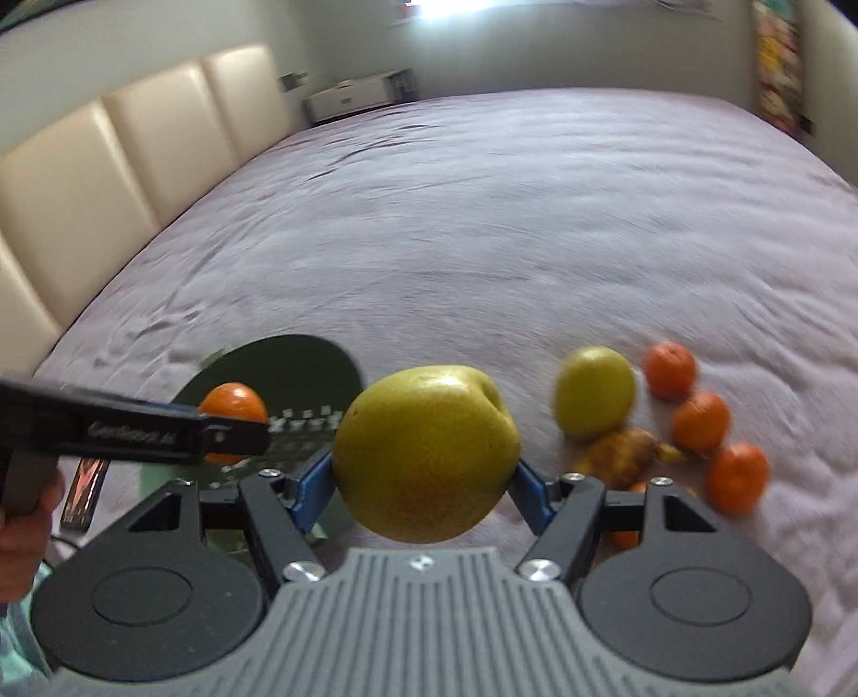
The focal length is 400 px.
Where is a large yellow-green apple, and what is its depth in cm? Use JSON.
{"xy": [427, 446], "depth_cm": 10.8}
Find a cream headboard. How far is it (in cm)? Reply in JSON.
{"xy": [105, 177], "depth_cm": 80.2}
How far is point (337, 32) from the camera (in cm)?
173.1
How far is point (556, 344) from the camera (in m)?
0.351
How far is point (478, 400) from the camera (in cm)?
11.6
